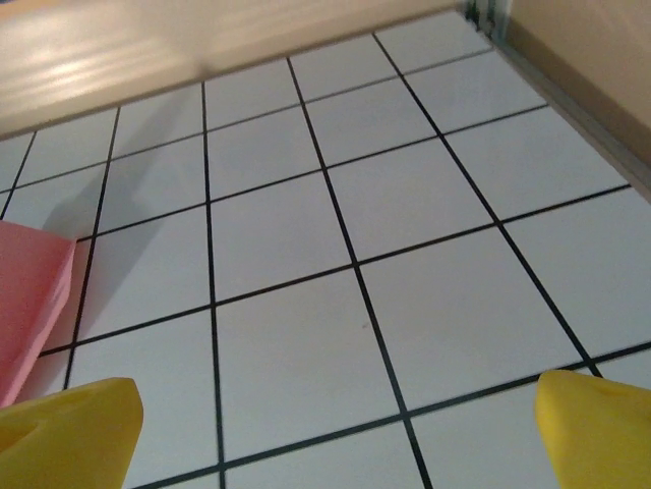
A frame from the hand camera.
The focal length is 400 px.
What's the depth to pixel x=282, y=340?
Somewhere near 24.7 cm.
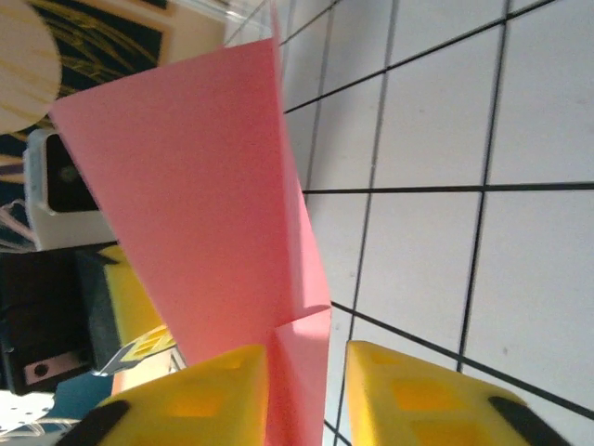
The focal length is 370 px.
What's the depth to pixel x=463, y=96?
Somewhere near 23.2 cm.
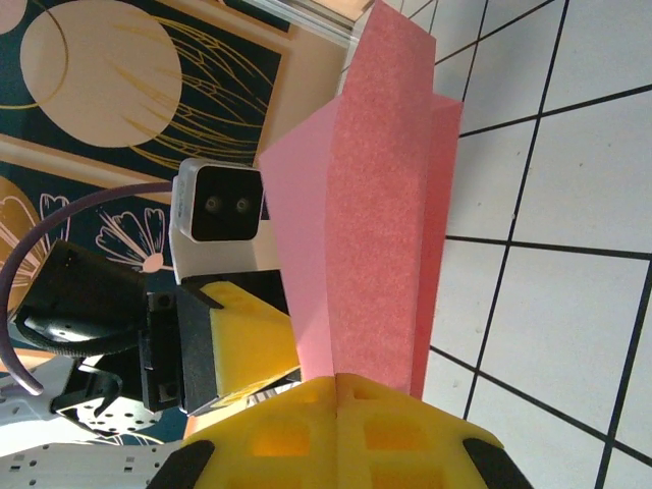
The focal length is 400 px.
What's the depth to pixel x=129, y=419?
Somewhere near 28.9 cm.
